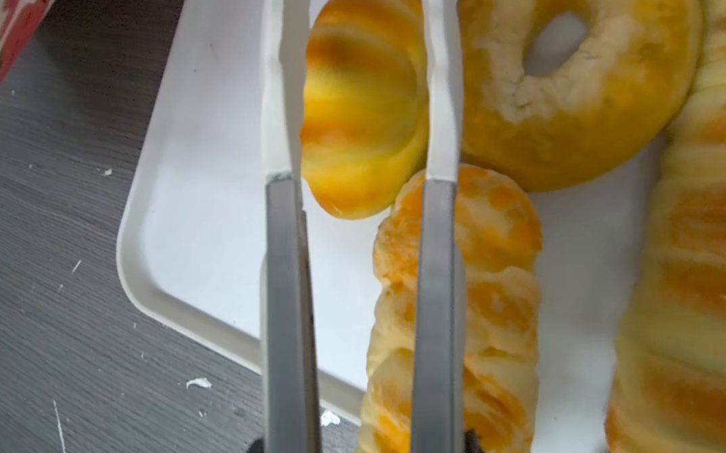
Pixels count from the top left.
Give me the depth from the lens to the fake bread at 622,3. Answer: About 0.147 m from the camera.
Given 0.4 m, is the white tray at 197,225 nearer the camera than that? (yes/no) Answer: Yes.
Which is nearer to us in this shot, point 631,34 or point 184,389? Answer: Point 631,34 is closer.
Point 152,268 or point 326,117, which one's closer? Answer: Point 326,117, by the look of it.
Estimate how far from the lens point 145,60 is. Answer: Somewhere near 0.276 m.
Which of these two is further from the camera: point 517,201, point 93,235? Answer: Point 93,235.
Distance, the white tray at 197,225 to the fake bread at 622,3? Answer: The distance is about 0.215 m.
